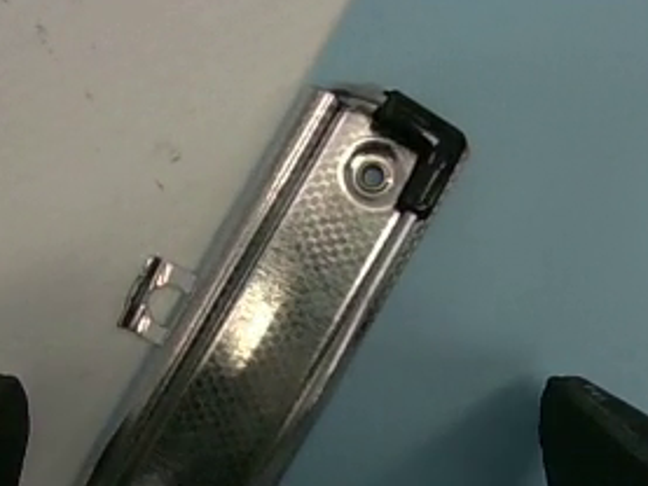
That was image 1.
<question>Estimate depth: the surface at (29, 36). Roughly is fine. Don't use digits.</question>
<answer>Sixteen centimetres.</answer>
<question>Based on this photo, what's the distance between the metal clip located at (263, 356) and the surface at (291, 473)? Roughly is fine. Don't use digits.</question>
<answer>Two centimetres.</answer>
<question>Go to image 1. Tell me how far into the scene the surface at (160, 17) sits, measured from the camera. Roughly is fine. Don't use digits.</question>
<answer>Sixteen centimetres.</answer>
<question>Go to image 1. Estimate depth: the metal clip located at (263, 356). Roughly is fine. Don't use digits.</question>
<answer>Fifteen centimetres.</answer>
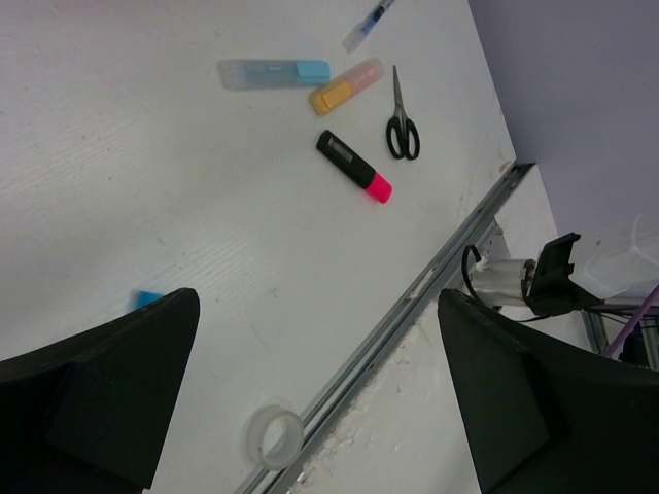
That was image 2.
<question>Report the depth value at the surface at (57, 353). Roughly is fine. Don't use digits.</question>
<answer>Nine centimetres.</answer>
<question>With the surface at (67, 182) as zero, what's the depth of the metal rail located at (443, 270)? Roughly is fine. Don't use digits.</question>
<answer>Twenty-eight centimetres.</answer>
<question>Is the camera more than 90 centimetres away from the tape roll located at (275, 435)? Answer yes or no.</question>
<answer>No.</answer>
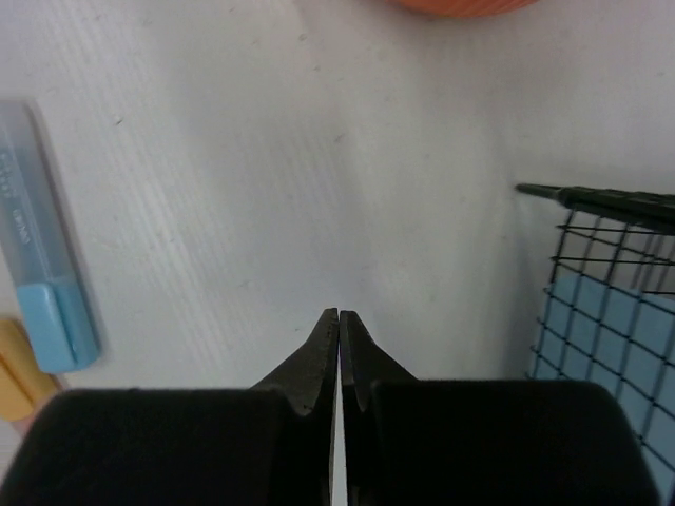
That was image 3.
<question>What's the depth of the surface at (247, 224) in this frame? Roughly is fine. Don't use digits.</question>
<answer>Nineteen centimetres.</answer>
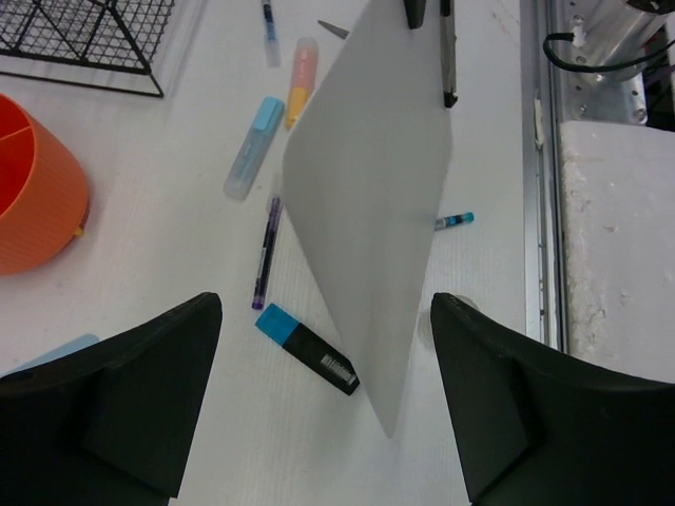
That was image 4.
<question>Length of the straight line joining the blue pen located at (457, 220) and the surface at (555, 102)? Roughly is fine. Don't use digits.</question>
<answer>Nineteen centimetres.</answer>
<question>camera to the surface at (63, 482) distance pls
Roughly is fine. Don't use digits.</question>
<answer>Seven centimetres.</answer>
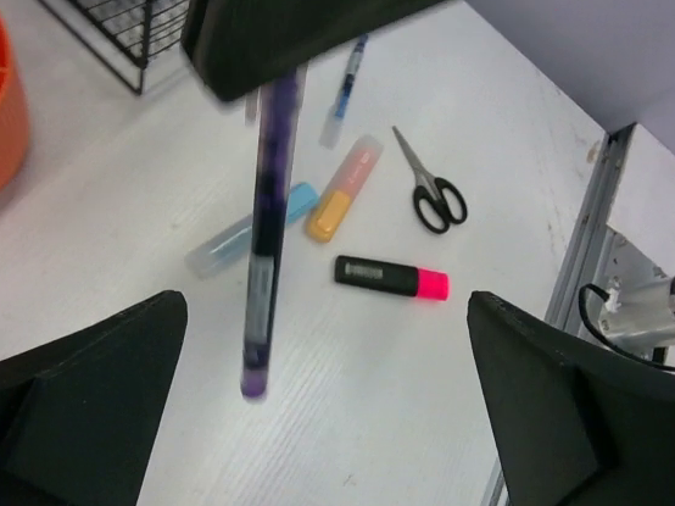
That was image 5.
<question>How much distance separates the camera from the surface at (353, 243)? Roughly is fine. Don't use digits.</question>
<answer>Forty-one centimetres.</answer>
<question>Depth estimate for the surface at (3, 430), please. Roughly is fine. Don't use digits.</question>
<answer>Seven centimetres.</answer>
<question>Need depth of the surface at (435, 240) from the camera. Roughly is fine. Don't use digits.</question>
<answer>Forty-five centimetres.</answer>
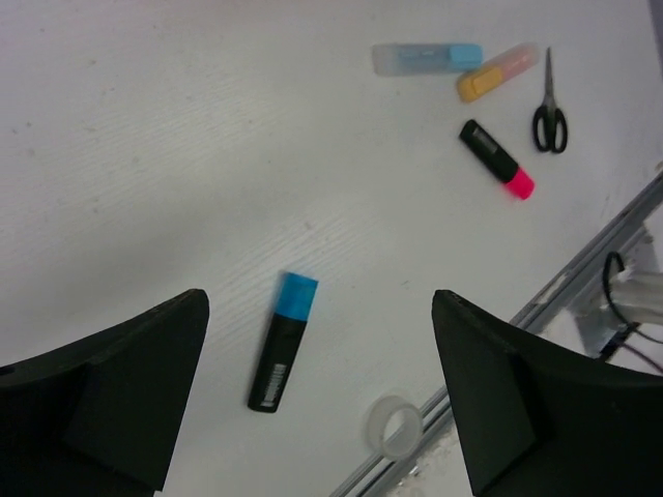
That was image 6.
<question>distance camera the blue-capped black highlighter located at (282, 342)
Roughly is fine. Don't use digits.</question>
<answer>Thirty centimetres.</answer>
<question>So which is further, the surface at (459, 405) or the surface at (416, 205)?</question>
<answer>The surface at (416, 205).</answer>
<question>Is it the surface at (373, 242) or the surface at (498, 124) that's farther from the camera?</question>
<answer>The surface at (498, 124).</answer>
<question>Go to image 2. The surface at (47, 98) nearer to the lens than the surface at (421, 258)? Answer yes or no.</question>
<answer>Yes.</answer>
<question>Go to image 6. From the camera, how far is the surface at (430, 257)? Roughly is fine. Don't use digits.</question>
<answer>Thirty-eight centimetres.</answer>
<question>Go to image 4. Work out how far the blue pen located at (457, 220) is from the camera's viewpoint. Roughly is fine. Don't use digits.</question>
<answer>Forty centimetres.</answer>
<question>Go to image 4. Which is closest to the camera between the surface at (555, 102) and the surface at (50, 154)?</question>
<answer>The surface at (50, 154).</answer>
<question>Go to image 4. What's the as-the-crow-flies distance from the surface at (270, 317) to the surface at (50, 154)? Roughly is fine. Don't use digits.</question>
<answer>Twenty-three centimetres.</answer>
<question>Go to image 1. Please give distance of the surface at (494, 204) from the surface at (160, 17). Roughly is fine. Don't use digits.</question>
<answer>Seven centimetres.</answer>
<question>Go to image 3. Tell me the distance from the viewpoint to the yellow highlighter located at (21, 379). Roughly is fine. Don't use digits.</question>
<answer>Eighteen centimetres.</answer>
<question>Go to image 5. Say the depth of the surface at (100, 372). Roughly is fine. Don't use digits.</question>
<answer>Ten centimetres.</answer>
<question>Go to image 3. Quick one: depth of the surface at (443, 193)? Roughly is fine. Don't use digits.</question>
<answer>Nineteen centimetres.</answer>
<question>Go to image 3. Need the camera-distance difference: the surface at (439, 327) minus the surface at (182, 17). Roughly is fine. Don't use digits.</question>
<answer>Five centimetres.</answer>
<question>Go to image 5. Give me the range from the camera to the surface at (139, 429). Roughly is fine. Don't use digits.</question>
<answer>Twelve centimetres.</answer>
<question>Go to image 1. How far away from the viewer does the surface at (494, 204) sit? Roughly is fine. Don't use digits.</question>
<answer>Sixteen centimetres.</answer>
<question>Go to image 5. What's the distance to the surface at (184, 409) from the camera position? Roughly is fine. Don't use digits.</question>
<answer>Thirty-two centimetres.</answer>
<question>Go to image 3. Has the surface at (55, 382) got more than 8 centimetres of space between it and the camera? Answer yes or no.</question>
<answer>Yes.</answer>
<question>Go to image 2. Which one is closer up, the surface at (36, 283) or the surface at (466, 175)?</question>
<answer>The surface at (36, 283).</answer>
